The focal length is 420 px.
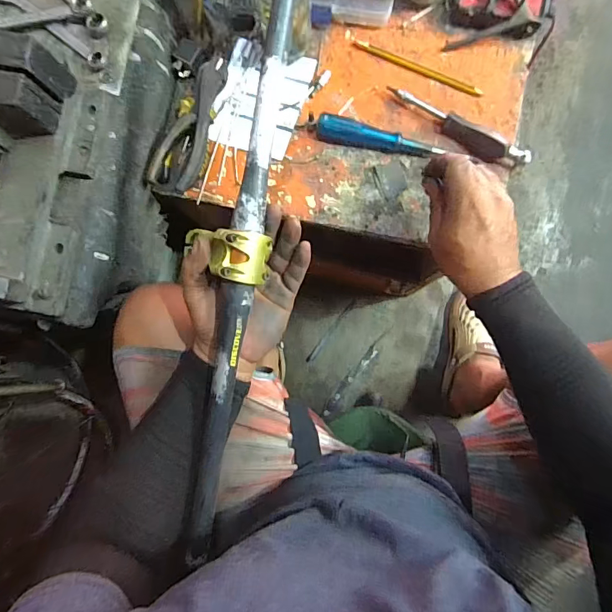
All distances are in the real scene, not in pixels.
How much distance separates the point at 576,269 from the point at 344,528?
0.874 meters

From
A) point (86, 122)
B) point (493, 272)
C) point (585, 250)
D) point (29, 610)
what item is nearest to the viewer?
point (29, 610)

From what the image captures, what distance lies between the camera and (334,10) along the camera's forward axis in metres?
0.535

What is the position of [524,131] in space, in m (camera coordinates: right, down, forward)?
(0.526, -0.420, 1.015)

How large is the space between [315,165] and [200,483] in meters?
0.391

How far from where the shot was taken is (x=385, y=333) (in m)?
0.982

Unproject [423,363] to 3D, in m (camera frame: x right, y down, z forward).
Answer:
(0.272, 0.134, 0.980)

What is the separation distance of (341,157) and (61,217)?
33.6cm

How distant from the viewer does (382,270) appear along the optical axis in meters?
0.824

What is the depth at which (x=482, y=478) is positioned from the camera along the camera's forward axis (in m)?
0.490

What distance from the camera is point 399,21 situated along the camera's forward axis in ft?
1.785

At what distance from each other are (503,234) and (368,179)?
0.622 ft

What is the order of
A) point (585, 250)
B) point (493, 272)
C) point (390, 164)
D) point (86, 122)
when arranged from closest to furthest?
point (493, 272) → point (86, 122) → point (390, 164) → point (585, 250)

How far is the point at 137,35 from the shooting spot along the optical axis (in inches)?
19.19

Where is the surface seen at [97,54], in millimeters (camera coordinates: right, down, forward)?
(-236, -285, 478)

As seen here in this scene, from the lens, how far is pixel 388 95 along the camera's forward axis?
0.534 meters

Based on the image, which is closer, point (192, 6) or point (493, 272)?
point (493, 272)

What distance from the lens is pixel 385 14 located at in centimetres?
53.4

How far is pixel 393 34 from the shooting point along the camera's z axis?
543 mm

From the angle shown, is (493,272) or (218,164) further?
(218,164)

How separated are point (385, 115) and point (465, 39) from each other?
141mm

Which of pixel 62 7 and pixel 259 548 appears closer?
pixel 259 548

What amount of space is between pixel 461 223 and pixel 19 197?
449mm
